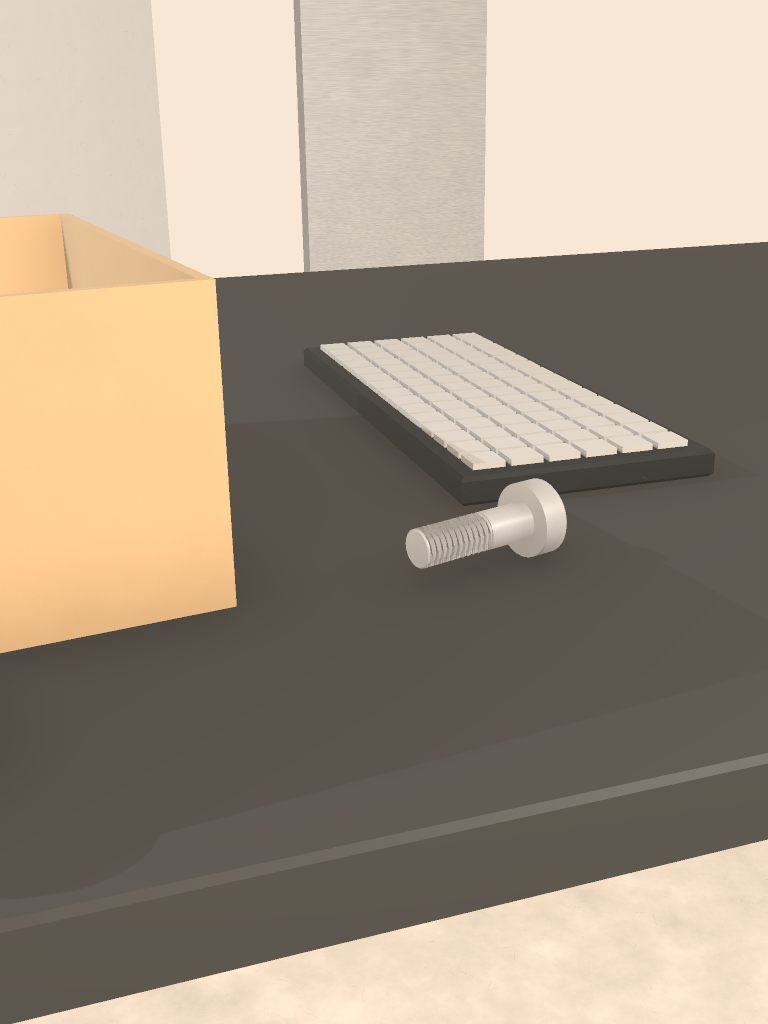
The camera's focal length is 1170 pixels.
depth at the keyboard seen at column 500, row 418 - 0.605 metres
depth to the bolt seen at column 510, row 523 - 0.455 metres
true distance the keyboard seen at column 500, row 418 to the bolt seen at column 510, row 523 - 0.159 metres
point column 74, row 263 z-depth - 0.592 metres
